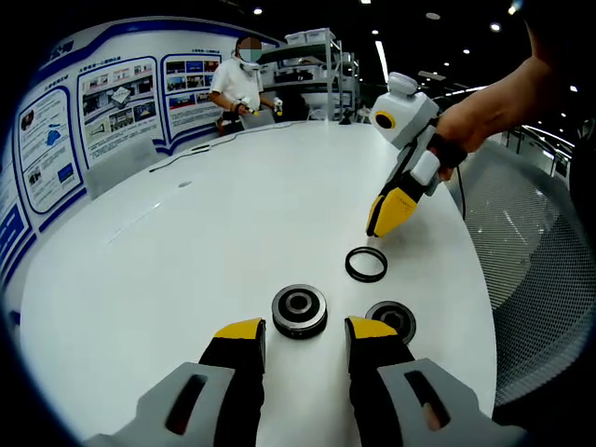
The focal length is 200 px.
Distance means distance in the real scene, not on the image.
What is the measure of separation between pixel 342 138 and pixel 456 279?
773 mm

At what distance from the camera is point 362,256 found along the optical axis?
206 millimetres

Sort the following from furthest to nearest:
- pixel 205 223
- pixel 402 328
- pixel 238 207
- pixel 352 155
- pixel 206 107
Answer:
pixel 206 107 > pixel 352 155 > pixel 238 207 > pixel 205 223 > pixel 402 328

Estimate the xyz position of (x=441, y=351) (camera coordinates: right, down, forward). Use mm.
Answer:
(114, 100, 106)

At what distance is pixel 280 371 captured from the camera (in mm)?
113

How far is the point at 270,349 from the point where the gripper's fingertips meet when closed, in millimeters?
44

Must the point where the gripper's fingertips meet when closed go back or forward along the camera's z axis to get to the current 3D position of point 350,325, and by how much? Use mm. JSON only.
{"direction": "back", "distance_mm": 18}

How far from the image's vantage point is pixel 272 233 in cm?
24.6

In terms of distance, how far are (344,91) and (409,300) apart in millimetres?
3490

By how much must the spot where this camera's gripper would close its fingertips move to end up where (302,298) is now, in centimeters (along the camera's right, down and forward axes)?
(-0.3, -0.5, 2.9)

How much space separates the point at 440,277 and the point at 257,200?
0.288m

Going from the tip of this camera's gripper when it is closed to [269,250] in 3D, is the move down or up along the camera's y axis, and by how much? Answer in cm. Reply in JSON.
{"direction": "up", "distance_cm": 3.3}

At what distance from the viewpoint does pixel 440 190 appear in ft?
1.128

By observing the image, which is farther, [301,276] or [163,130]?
[163,130]

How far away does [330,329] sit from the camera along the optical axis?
14.1 centimetres

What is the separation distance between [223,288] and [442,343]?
20.8 cm

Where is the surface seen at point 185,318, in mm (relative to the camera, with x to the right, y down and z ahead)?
(-107, 83, 146)

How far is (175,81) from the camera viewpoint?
4.566ft

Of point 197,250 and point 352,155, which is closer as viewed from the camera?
point 197,250

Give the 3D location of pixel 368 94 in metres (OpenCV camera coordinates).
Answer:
(1.607, -3.229, 3.775)

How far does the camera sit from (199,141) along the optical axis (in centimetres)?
207.7

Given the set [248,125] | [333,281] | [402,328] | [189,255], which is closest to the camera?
[402,328]

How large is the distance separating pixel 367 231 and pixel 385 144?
25.82 inches

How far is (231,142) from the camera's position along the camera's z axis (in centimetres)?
85.9

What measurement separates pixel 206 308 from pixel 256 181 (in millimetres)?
296

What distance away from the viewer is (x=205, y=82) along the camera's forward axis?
1.745 meters

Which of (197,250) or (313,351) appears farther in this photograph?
(197,250)
